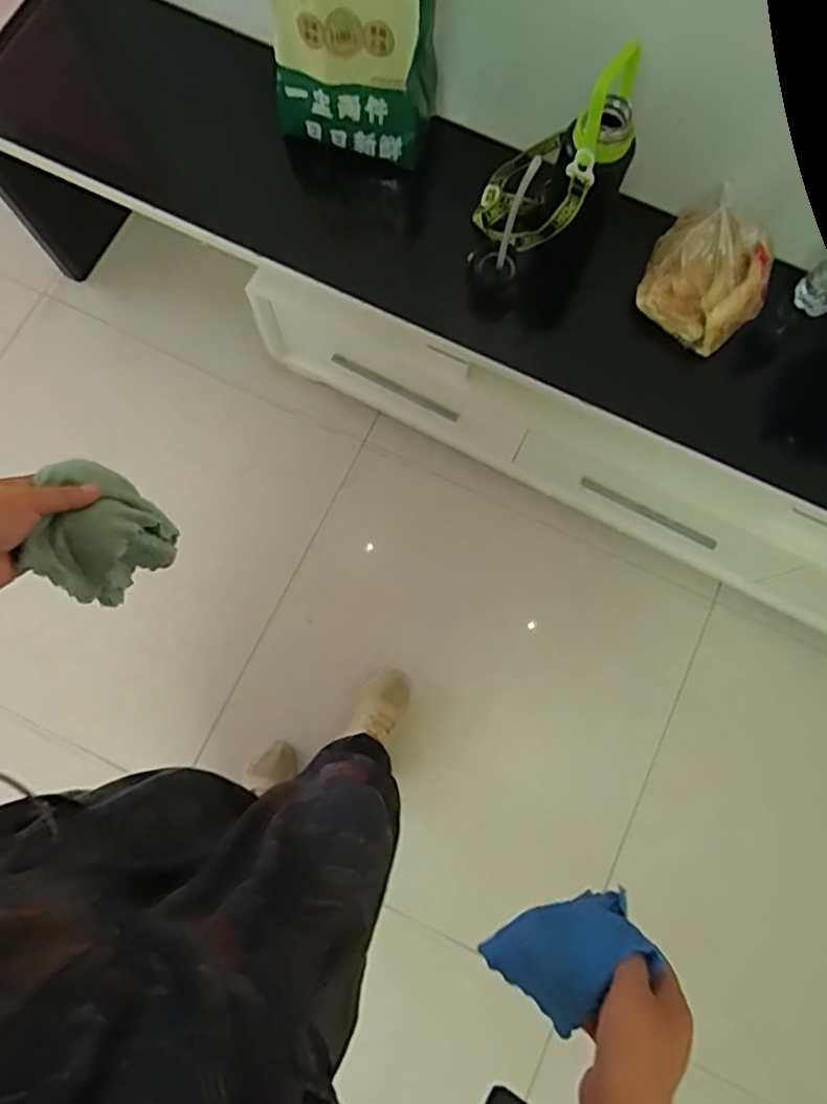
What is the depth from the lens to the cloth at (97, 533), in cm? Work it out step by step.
Opposite edges: (15, 551), (177, 551)
Physical size across the view ≈ 13.4 cm
Size in pixels = 177 - 15 = 162 px
Focal length ≈ 640 px
Depth = focal length × physical size / size in pixels = 640 × 13.4 / 162 = 52.9 cm
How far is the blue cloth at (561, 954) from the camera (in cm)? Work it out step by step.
Opposite edges: (505, 980), (626, 895)
Physical size across the view ≈ 11.2 cm
Size in pixels = √((626 - 505)² + (980 - 895)²) = 148 px
Depth = focal length × physical size / size in pixels = 640 × 11.2 / 148 = 48.4 cm
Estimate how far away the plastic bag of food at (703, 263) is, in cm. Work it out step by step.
Opposite edges: (653, 323), (759, 230)
Physical size across the view ≈ 20.6 cm
Size in pixels = √((759 - 653)² + (323 - 230)²) = 141 px
Depth = focal length × physical size / size in pixels = 640 × 20.6 / 141 = 93.5 cm
